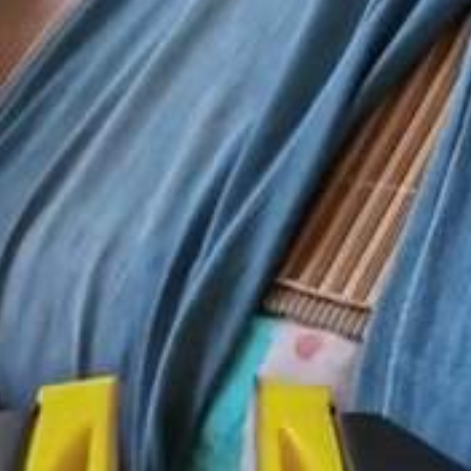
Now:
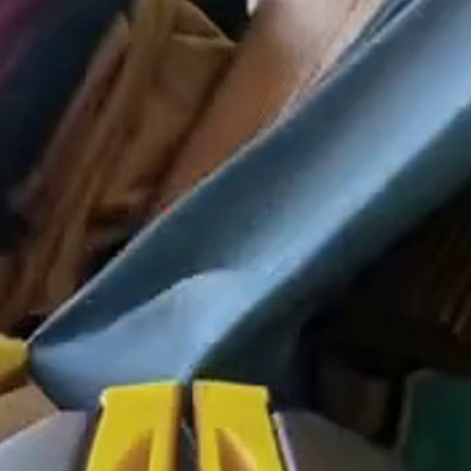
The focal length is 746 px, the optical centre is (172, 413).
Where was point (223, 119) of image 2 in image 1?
out of view
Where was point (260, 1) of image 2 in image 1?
out of view
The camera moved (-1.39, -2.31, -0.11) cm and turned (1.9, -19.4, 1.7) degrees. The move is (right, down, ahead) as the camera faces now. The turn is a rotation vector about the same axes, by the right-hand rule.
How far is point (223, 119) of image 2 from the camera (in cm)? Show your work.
Match in image 1: out of view, so can't triangulate
Depth by eye ≈ 50.8 cm
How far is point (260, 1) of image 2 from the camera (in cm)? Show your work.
Match in image 1: out of view, so can't triangulate
Depth by eye ≈ 55.9 cm
